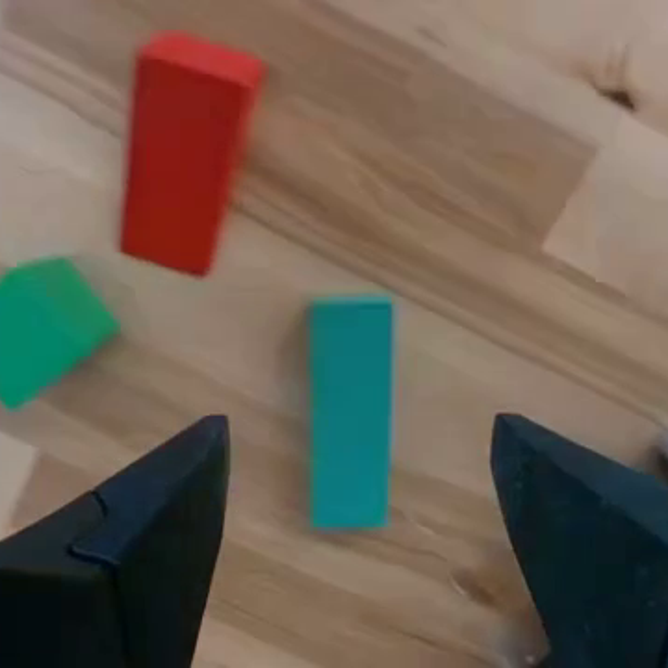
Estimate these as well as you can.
From the hand's current position, the green cube at <32, 329> is to the left.
Straight-line range from the fingertips to the red block at <184, 153>: 9.9 cm.
The gripper's remaining advance to be level with the teal-green bar at <351, 436> is 6.9 cm.
Along the tool axis, the green cube at <32, 329> sits beyond the tool tip by 5.8 cm.
